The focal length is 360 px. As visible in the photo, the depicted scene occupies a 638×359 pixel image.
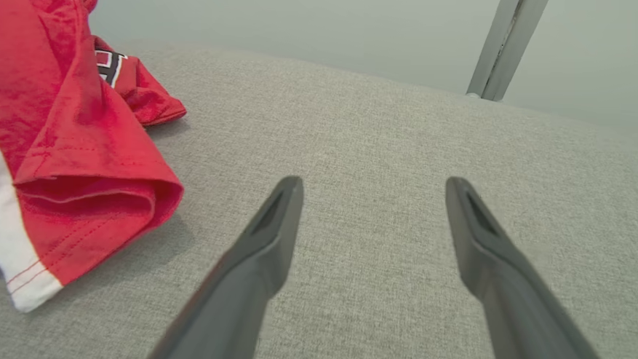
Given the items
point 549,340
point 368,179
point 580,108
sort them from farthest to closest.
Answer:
point 580,108 → point 368,179 → point 549,340

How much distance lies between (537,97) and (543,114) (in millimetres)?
332

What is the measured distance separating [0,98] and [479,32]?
2.087ft

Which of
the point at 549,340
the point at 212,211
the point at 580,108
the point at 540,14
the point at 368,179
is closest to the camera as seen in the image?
the point at 549,340

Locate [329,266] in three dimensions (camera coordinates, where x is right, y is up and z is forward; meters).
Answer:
(0.006, -0.048, 0.200)

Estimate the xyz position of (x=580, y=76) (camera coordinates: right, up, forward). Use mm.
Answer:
(486, 193, 595)

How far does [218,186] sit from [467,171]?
7.17 inches

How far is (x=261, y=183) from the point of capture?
0.243 metres

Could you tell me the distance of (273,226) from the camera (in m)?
0.086

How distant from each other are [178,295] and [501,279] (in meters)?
0.162

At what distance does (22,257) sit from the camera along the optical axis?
0.172 meters

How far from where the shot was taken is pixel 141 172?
0.170m

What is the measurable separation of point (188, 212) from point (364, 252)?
0.353 feet

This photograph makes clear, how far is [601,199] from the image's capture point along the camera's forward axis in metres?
0.255

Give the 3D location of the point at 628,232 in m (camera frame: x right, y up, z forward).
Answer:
(0.224, -0.039, 0.229)

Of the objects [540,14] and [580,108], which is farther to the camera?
[580,108]

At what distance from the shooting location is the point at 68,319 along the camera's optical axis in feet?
0.579

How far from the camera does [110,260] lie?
7.80 inches

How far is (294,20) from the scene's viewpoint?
64.8 cm

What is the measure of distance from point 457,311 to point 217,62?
1.082 feet

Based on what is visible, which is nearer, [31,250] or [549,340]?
[549,340]

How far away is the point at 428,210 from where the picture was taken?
234mm
